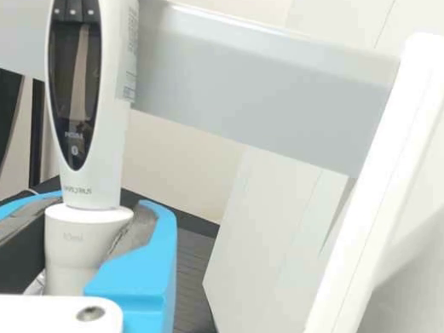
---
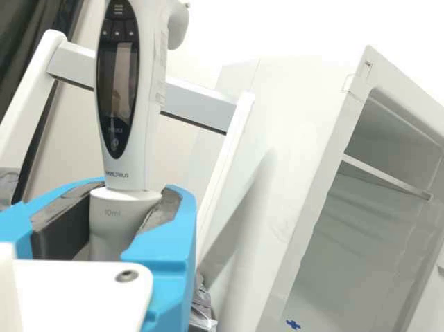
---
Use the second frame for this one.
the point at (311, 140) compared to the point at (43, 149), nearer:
point at (311, 140)
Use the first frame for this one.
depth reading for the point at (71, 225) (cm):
11
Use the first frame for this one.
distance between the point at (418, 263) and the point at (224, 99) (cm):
15
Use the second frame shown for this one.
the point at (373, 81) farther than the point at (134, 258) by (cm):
28
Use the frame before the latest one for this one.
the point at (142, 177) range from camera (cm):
109
